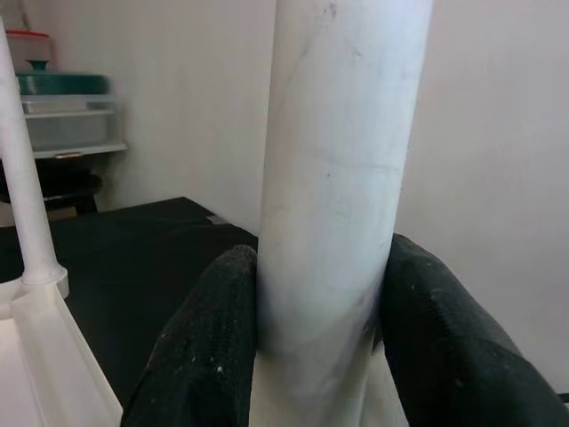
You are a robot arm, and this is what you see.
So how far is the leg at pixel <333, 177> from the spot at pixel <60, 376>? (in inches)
16.1 inches
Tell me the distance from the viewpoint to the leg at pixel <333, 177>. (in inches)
2.7 inches
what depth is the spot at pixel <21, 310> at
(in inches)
17.5 inches
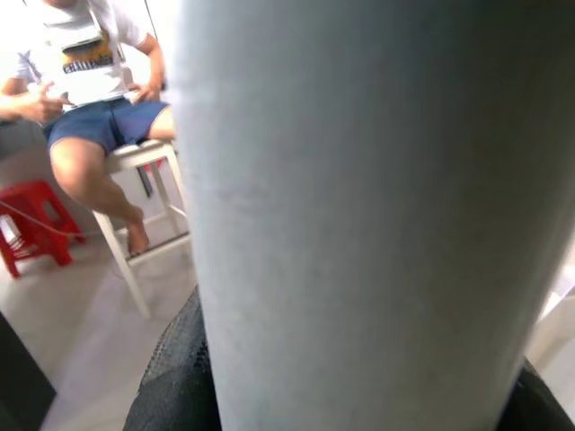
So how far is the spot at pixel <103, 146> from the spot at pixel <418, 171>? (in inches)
47.0 inches
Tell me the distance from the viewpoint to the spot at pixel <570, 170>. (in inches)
1.8 inches
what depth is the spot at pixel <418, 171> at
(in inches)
1.7 inches
